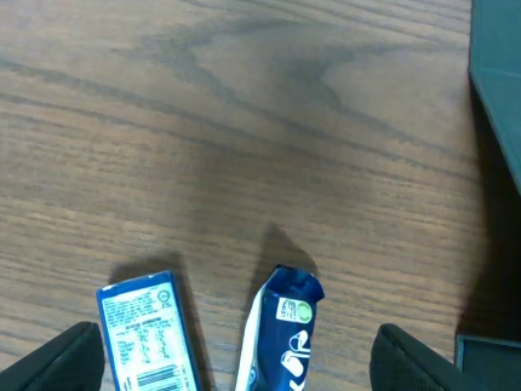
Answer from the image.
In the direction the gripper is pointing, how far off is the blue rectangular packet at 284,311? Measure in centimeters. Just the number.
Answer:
7.6
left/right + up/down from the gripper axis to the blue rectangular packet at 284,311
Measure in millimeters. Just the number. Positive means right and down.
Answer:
(+25, +57)
